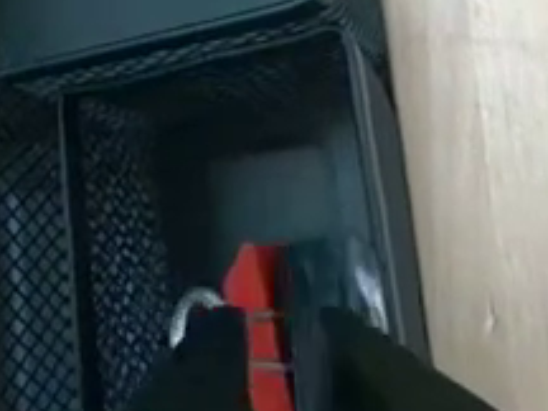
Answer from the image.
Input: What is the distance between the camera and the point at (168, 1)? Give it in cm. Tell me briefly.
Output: From the lens, the point at (168, 1) is about 17.8 cm away.
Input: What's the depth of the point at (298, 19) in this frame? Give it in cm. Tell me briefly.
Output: In camera coordinates, the point at (298, 19) has a depth of 12.3 cm.
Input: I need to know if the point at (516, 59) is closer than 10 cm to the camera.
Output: no
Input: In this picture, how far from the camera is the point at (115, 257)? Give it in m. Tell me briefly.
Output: From where the picture was taken, the point at (115, 257) is about 0.151 m away.
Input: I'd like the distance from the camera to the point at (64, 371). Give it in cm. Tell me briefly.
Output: From where the picture was taken, the point at (64, 371) is about 17.5 cm away.
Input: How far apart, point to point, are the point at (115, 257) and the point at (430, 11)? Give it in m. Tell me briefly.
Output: Taking depth into account, the point at (115, 257) and the point at (430, 11) are 0.076 m apart.
